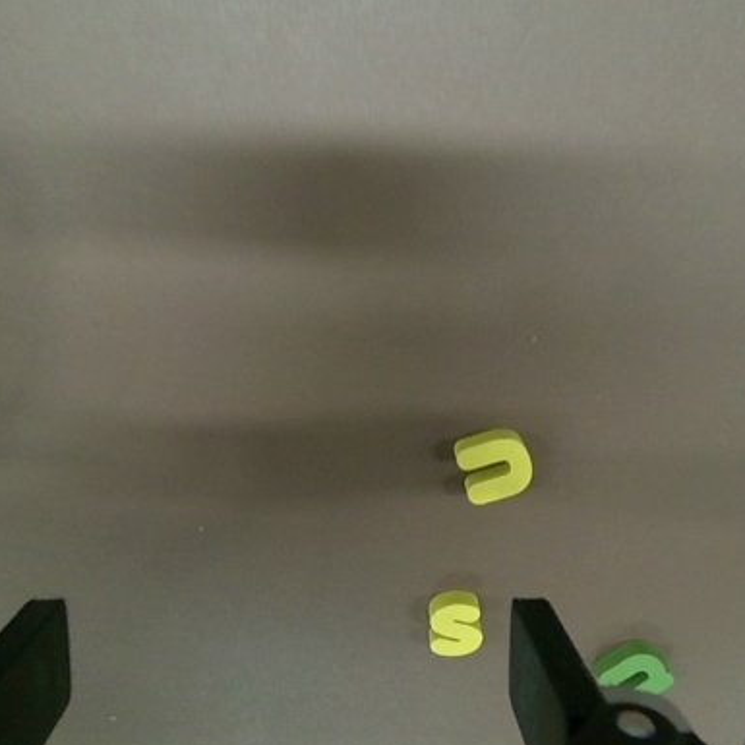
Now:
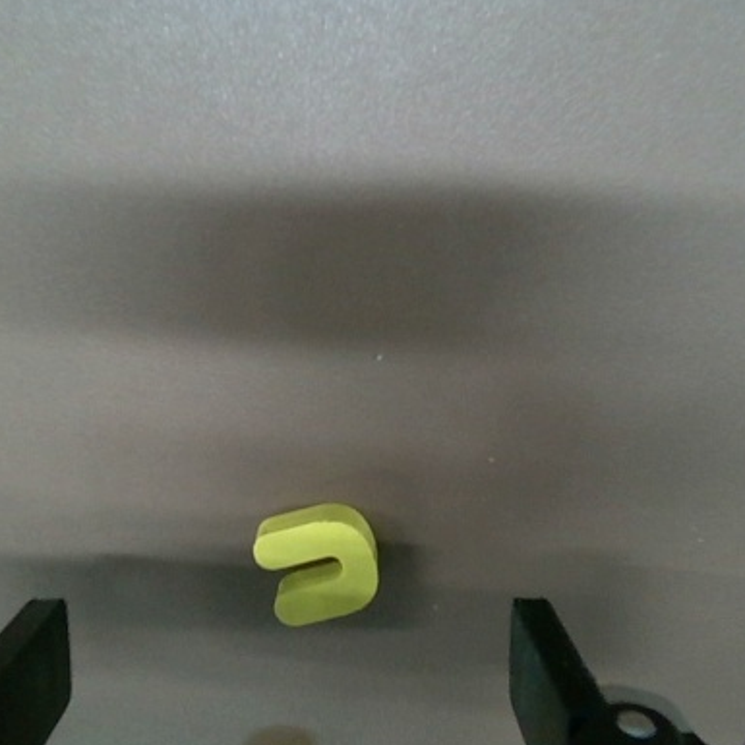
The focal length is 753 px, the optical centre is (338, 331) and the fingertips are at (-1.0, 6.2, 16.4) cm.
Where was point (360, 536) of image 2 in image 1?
[521, 446]
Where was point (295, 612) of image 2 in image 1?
[480, 495]
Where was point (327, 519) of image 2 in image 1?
[500, 437]
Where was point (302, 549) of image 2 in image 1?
[486, 457]
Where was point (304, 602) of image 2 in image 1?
[486, 489]
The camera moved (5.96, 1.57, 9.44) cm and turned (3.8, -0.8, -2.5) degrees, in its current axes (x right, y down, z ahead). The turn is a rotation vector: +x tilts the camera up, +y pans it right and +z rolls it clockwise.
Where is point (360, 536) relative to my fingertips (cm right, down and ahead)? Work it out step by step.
In image 1: (521, 446)
Lens distortion: small
Corrected for the turn = (521, 446) rotated by (-3.8, 0.8, 2.5) degrees = (528, 506)
Disparity in x = 528 - 360 = 168 px
Pixels from centre = 528 - 338 = 190 px
Depth = (focal length × move right - pixels from centre × move ahead) / disparity = (753 × 5.96 - 190 × 9.44) / 168 = (4487.88 - 1793.6) / 168 = 2694.28 / 168 = 16.0 cm
Right of the camera = (x - centre x) × depth / focal length = (360 - 338) × 16.0 / 753 = 0.5 cm
Down from the camera = (y - centre y) × depth / focal length = (536 - 331) × 16.0 / 753 = 4.4 cm
Offset = (right, down, depth) - fingertips = (0.5, 4.4, 16.0) - (-1.0, 6.2, 16.4) = (1.5, -1.8, -0.4) cm
Between the fingers? no
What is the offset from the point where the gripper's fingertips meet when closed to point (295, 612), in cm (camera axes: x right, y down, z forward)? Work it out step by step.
In image 1: (480, 495)
Lens distortion: small
Corrected for the turn = (480, 495) rotated by (-3.8, 0.8, 2.5) degrees = (485, 555)
Disparity in x = 485 - 295 = 190 px
Pixels from centre = 485 - 338 = 147 px
Depth = (focal length × move right - pixels from centre × move ahead) / disparity = (753 × 5.96 - 147 × 9.44) / 190 = (4487.88 - 1387.68) / 190 = 3100.2 / 190 = 16.3 cm
Right of the camera = (x - centre x) × depth / focal length = (295 - 338) × 16.3 / 753 = -0.9 cm
Down from the camera = (y - centre y) × depth / focal length = (612 - 331) × 16.3 / 753 = 6.1 cm
Offset = (right, down, depth) - fingertips = (-0.9, 6.1, 16.3) - (-1.0, 6.2, 16.4) = (0.1, -0.1, -0.1) cm
Between the fingers? yes
